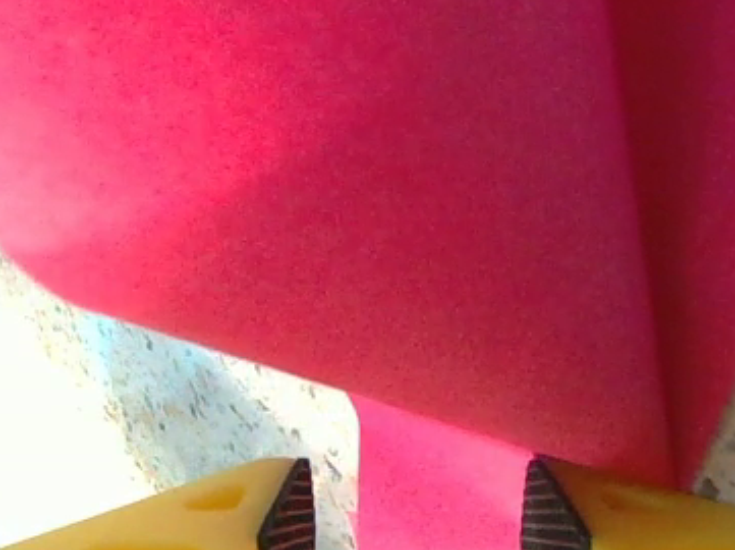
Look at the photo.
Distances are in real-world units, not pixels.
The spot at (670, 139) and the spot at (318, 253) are 4.7 cm apart.
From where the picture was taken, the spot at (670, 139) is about 6.6 cm away.
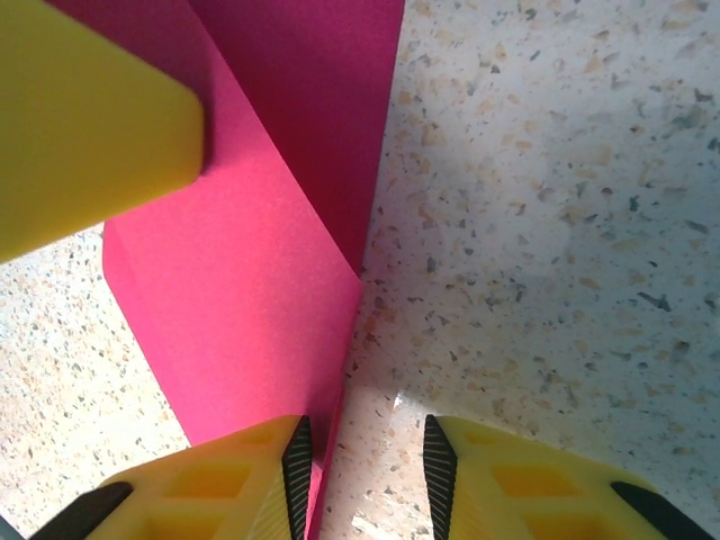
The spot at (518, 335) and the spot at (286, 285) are 5.8 cm apart.
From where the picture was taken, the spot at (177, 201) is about 12.5 cm away.
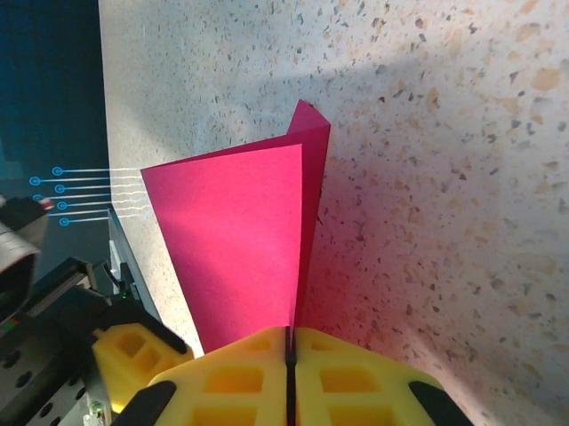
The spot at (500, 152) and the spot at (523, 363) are 4.6 cm apart.
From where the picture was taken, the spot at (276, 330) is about 8.6 cm away.
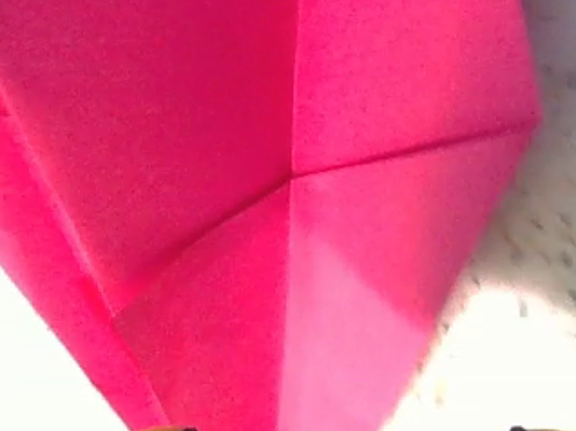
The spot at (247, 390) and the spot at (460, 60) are 7.0 cm apart.
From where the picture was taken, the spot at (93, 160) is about 10.1 cm away.
